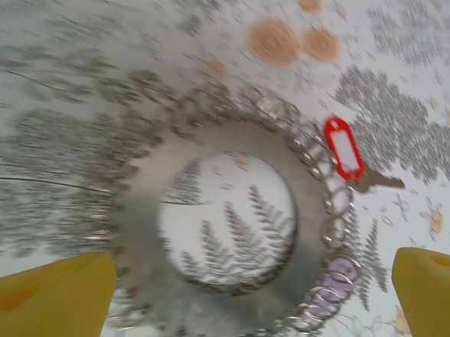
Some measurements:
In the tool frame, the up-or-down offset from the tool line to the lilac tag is 9.6cm down.
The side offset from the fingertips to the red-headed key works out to 6.9cm to the right.
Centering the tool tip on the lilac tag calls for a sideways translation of 5.2cm to the right.
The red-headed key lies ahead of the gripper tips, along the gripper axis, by 13.2cm.
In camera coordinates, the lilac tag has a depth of 19.4cm.
